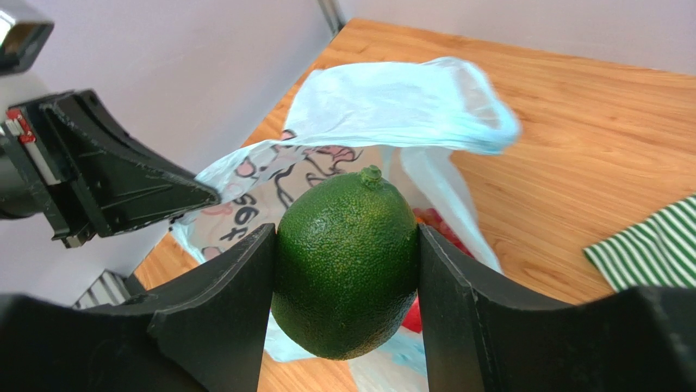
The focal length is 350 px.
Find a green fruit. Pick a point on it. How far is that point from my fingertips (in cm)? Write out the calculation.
Where the fingertips would meet: at (341, 235), depth ≈ 14.9 cm
Green fruit: at (346, 263), depth ≈ 12.2 cm
Forward = object depth - fingertip depth = 12.2 - 14.9 = -2.7 cm
Right of the fingertips ≈ 0.2 cm
Down from the fingertips ≈ 0.7 cm
Total distance = √(forward² + right² + down²) = √((-2.7)² + 0.2² + 0.7²) = 2.8 cm
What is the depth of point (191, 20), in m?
0.607
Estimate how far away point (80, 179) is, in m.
0.235
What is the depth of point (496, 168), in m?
0.495
